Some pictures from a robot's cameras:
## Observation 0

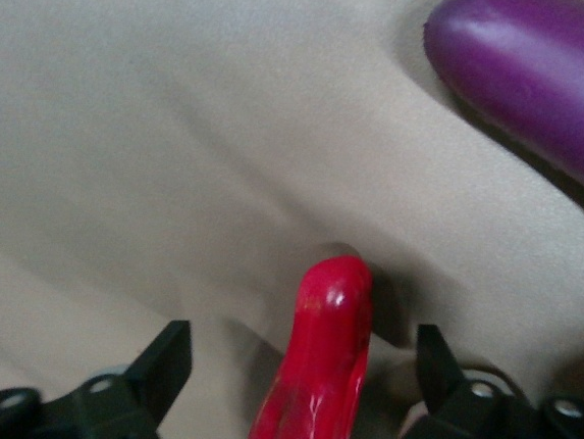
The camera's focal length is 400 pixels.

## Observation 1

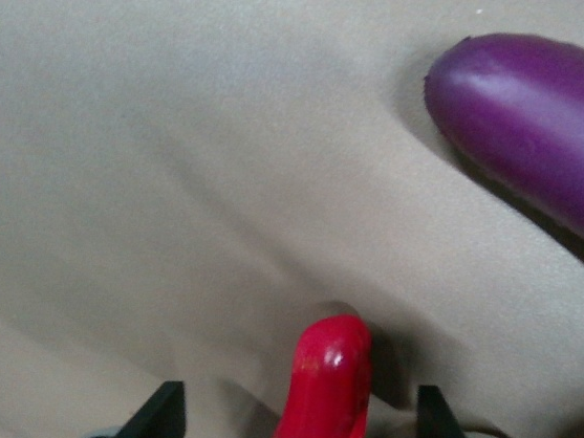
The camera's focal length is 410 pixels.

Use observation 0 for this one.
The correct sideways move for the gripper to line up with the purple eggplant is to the right.
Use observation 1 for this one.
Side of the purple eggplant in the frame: right.
